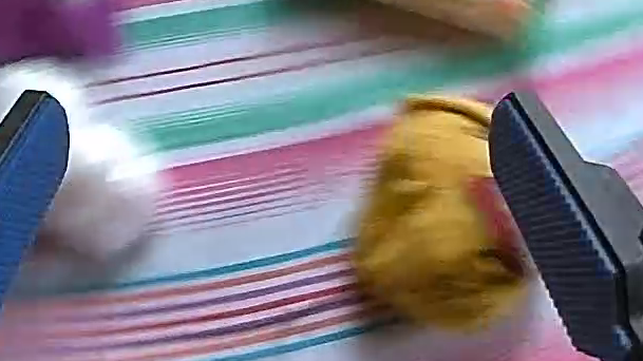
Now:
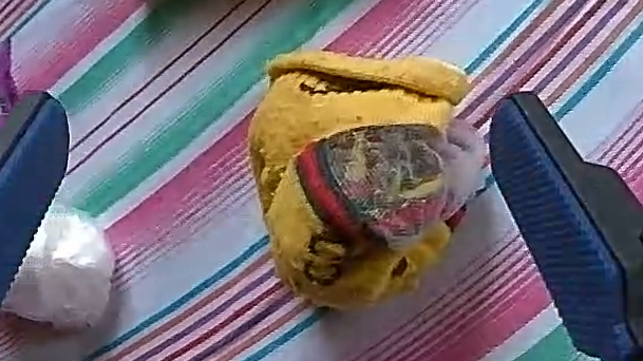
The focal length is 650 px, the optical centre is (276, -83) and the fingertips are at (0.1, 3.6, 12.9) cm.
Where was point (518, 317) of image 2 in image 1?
out of view
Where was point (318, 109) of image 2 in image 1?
[476, 150]
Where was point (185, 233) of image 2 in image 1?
[249, 208]
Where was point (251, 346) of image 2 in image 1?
[277, 339]
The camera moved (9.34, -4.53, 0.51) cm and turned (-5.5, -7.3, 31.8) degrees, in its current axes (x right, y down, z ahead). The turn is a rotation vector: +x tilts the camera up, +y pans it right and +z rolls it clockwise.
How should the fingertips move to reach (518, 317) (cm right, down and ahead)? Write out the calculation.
Same point in image 1: out of view, so can't triangulate
Depth by eye ≈ 14.2 cm
Right of the camera ≈ 6.5 cm
Down from the camera ≈ 10.8 cm
Offset = (right, down, depth) - fingertips = (6.5, 10.8, 14.2) - (0.1, 3.6, 12.9) = (6.4, 7.2, 1.3) cm
Would the fingertips close on that exact spot? no
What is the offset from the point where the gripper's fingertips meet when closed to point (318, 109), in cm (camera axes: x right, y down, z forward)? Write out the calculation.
Same point in image 1: (476, 150)
Lens distortion: too large to triangulate
Depth by eye ≈ 16.3 cm
Right of the camera ≈ 1.1 cm
Down from the camera ≈ 5.0 cm
Offset = (right, down, depth) - fingertips = (1.1, 5.0, 16.3) - (0.1, 3.6, 12.9) = (1.0, 1.4, 3.4) cm
Would the fingertips close on that exact spot? no
